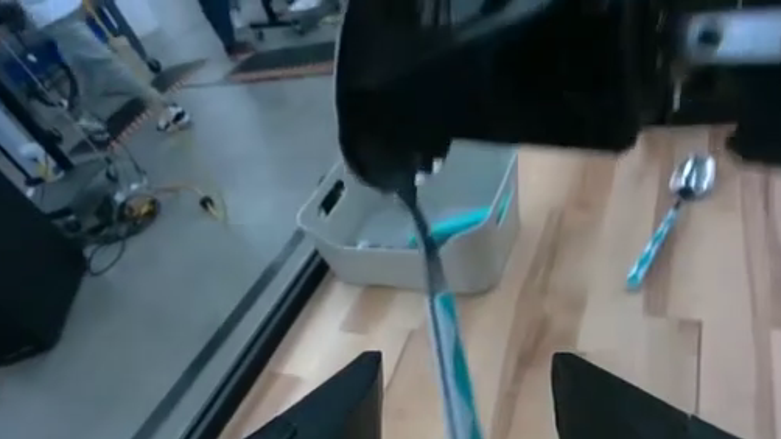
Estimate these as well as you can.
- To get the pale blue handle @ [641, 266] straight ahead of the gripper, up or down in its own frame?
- Down
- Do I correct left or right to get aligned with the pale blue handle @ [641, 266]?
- Right
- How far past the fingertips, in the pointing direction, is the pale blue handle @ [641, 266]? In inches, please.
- 12.2 in
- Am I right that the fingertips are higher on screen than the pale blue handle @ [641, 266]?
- No
